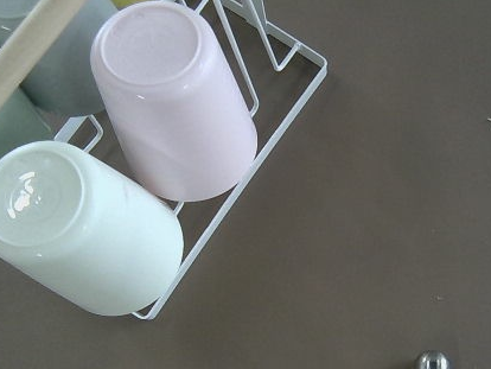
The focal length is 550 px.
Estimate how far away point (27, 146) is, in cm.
24.0
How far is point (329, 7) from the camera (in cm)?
42.8
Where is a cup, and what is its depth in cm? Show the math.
Position in the image: (58, 214)
Edge pixels: (44, 285), (115, 171)
Size in the image = sqrt((115 - 44)^2 + (285 - 171)^2) = 134 px
Real size: about 6.2 cm
Depth = focal length * real size / size in the image = 550 * 6.2 / 134 = 25.4 cm
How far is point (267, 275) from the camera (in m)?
0.40
